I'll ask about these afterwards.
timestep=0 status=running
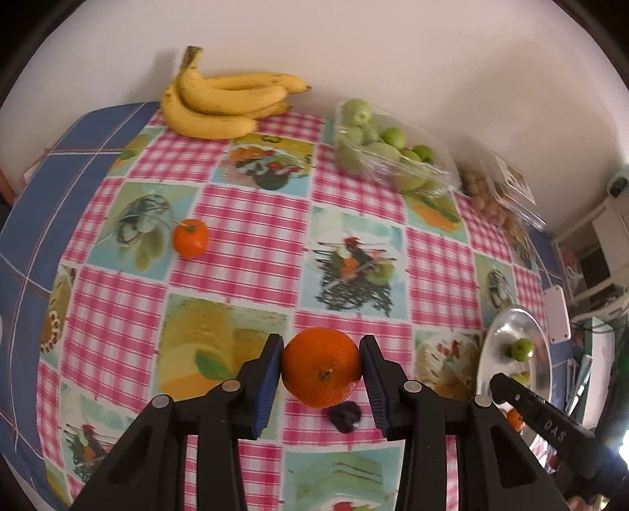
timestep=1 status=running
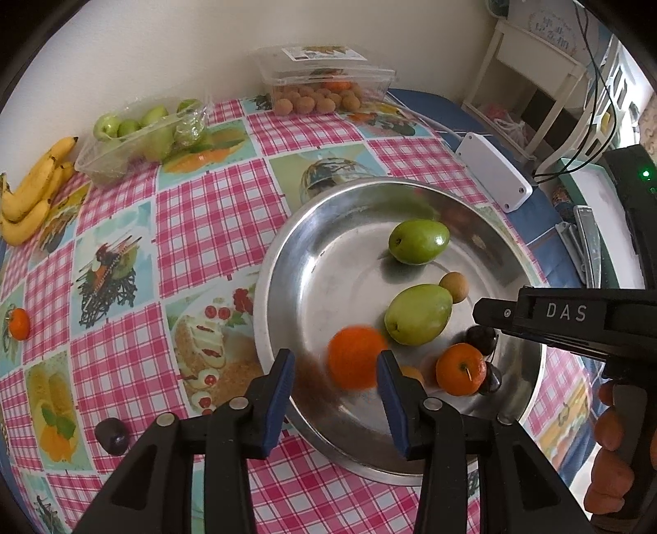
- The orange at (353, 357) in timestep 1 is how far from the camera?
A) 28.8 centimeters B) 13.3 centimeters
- B) 13.3 centimeters
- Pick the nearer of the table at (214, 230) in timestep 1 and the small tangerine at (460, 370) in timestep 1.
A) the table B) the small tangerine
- B) the small tangerine
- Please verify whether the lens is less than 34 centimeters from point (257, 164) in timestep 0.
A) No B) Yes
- B) Yes
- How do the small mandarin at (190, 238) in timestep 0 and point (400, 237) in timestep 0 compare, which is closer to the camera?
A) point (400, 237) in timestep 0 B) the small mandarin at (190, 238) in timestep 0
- B) the small mandarin at (190, 238) in timestep 0
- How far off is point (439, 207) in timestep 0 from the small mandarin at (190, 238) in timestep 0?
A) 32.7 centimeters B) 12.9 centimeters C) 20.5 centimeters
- A) 32.7 centimeters
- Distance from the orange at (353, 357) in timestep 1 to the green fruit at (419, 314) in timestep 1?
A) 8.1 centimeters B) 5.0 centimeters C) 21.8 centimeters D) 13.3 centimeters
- B) 5.0 centimeters
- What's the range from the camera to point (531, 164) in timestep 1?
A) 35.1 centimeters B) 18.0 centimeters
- A) 35.1 centimeters
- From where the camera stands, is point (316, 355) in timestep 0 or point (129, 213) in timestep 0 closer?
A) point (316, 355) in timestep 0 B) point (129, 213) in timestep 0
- A) point (316, 355) in timestep 0
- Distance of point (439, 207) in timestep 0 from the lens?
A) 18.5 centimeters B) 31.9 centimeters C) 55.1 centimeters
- B) 31.9 centimeters
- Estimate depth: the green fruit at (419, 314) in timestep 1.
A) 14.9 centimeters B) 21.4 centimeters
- A) 14.9 centimeters
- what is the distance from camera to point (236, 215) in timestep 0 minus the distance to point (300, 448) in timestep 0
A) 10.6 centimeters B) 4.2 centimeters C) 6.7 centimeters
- C) 6.7 centimeters
